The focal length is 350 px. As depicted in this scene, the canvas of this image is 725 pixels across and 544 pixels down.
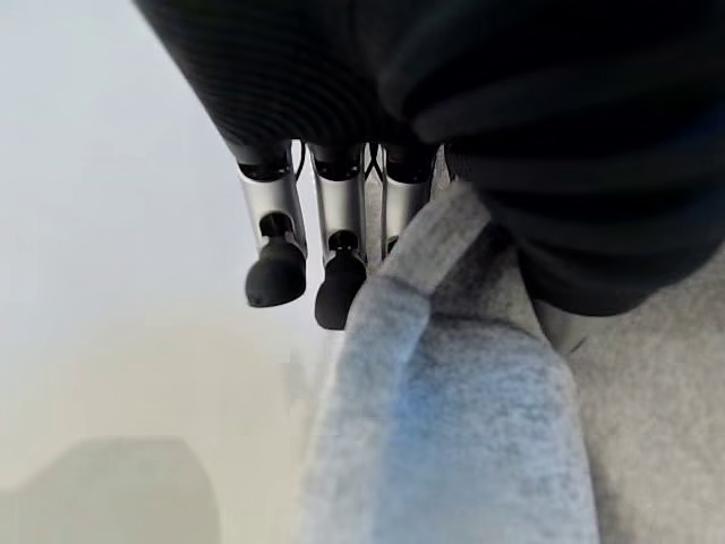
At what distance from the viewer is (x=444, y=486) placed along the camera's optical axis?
0.255 ft

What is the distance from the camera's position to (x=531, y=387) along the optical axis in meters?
0.084

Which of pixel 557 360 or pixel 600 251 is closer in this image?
pixel 600 251

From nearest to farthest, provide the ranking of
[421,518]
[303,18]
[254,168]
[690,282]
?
1. [303,18]
2. [421,518]
3. [254,168]
4. [690,282]

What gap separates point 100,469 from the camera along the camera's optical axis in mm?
170

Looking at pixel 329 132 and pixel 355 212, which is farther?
pixel 355 212

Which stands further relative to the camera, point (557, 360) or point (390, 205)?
point (390, 205)

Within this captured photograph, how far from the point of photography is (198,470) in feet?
0.553

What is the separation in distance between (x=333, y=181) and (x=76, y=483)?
0.187m

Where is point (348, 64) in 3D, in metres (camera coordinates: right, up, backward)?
(-0.004, 0.040, -0.062)

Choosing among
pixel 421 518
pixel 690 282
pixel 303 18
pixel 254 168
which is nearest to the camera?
pixel 303 18

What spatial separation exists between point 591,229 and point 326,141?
60mm

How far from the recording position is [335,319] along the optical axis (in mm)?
121

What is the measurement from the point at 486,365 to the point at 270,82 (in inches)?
3.02

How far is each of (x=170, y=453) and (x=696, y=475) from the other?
0.211 metres

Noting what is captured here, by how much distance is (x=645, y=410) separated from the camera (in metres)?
0.122

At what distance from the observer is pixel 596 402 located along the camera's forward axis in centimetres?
12.4

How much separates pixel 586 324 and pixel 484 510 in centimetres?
5.2

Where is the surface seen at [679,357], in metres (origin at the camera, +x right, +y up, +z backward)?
(0.109, -0.023, -0.125)

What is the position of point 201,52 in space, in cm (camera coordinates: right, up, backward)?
(-3.0, 4.2, -6.2)

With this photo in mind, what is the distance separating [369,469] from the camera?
7.4cm

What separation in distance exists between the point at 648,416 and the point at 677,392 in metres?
0.014

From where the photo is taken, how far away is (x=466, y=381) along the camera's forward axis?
84 mm
